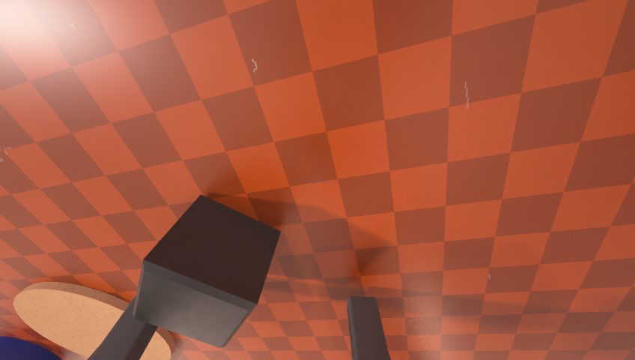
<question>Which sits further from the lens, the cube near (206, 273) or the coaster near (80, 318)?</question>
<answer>the coaster</answer>
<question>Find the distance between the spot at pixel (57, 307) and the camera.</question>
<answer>12.5 cm</answer>
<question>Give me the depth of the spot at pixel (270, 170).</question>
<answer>7.1 cm</answer>
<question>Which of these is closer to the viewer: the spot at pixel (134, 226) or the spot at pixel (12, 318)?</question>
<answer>the spot at pixel (134, 226)</answer>
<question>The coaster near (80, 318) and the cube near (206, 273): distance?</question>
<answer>13.1 cm</answer>
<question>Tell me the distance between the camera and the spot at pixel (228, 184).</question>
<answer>7.5 cm</answer>
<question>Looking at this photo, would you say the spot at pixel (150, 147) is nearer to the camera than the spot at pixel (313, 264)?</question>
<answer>yes</answer>
